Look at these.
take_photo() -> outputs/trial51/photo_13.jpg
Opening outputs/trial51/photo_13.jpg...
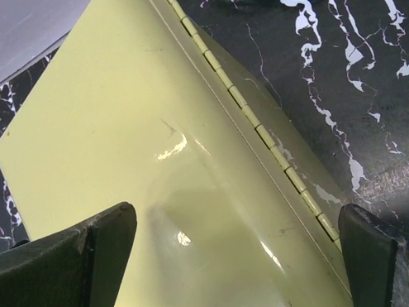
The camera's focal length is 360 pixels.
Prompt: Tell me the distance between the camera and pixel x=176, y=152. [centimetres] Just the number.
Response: 15.6

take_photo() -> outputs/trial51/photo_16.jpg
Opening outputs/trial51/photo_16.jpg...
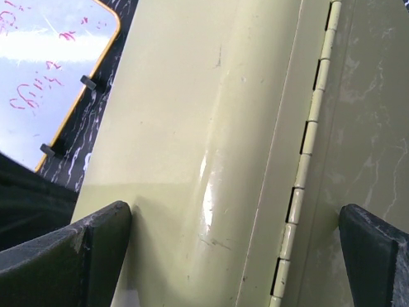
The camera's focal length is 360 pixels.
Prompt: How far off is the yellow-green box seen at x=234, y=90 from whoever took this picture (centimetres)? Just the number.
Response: 11.9

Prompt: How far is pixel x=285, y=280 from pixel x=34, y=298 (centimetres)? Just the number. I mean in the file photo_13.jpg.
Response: 8.1

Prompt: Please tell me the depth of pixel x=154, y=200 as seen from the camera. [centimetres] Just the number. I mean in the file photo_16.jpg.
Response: 13.5

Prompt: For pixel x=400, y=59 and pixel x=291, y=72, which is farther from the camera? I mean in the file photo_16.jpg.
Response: pixel x=400, y=59

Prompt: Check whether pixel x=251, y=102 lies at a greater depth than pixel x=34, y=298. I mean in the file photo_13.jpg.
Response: Yes

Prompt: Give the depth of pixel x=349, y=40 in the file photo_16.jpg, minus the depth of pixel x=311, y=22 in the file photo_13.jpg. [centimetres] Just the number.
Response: -19.9

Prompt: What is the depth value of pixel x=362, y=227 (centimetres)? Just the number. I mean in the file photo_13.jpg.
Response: 11.1

